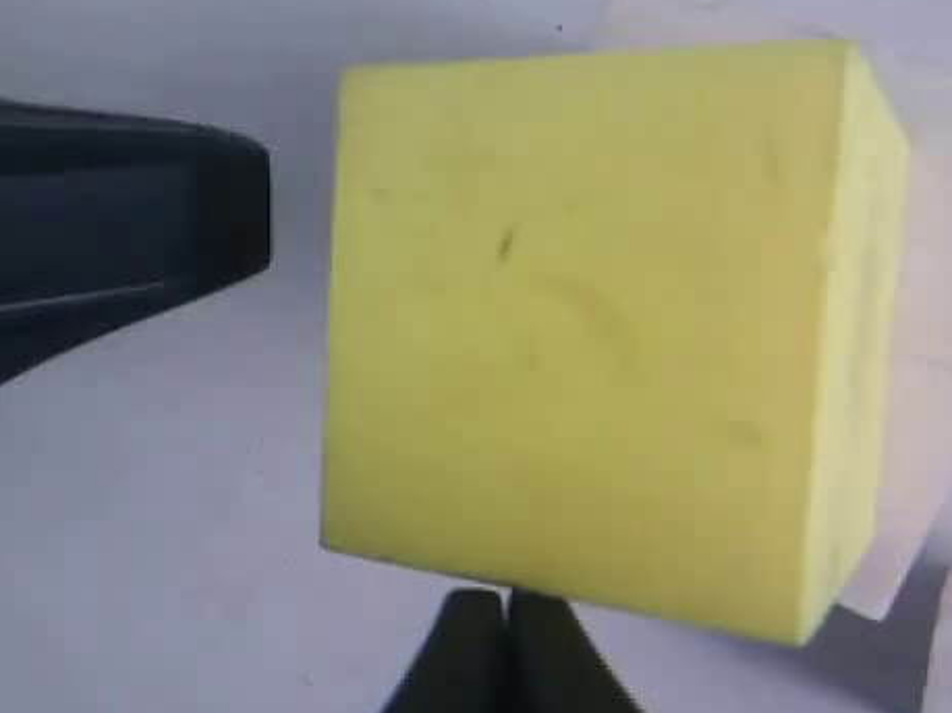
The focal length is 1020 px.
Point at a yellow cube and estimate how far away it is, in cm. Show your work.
Position in the image: (612, 276)
Edges: (598, 602), (628, 54)
Span in the image = √((628 − 598)² + (602 − 54)²) = 549 px
Actual span ≈ 5.7 cm
Distance from the camera = focal length × actual span ÷ span in the image = 1020 × 5.7 ÷ 549 = 10.6 cm
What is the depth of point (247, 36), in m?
0.31
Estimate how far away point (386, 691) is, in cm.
29.5
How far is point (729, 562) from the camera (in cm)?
10.2
